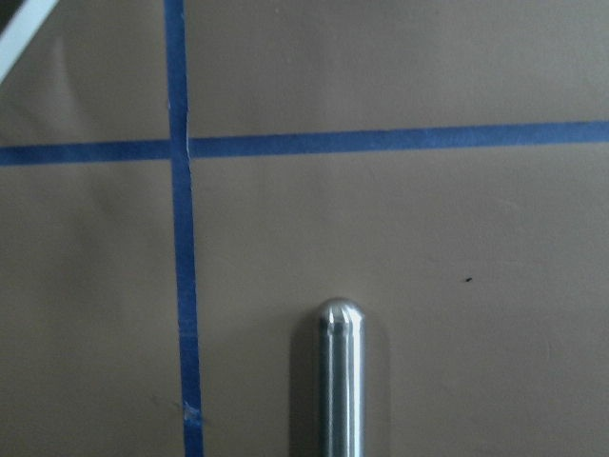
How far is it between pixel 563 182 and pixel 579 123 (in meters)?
0.027

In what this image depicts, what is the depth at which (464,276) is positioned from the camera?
207 mm

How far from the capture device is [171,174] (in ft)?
0.705

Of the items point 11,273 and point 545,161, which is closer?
point 545,161

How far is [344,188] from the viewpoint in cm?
20.9

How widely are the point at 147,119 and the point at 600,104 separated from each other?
209 millimetres

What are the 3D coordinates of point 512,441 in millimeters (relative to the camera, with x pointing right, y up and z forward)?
(99, -100, 210)

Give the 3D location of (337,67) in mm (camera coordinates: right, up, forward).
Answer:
(15, 76, 205)

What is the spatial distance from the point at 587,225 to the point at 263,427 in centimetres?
18.0

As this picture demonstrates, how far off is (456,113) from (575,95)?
0.173 feet

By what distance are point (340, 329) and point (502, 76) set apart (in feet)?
0.445

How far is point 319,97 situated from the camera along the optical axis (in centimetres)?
20.7

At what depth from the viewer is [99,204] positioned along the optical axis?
0.717 feet

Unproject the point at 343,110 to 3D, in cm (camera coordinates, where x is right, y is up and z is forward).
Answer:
(1.8, 5.6, 20.6)

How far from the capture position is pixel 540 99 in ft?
0.653

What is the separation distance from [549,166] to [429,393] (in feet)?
0.392

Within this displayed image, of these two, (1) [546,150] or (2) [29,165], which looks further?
(2) [29,165]

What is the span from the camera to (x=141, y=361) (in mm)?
222

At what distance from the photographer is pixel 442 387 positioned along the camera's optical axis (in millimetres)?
211

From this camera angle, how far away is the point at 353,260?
0.210 m
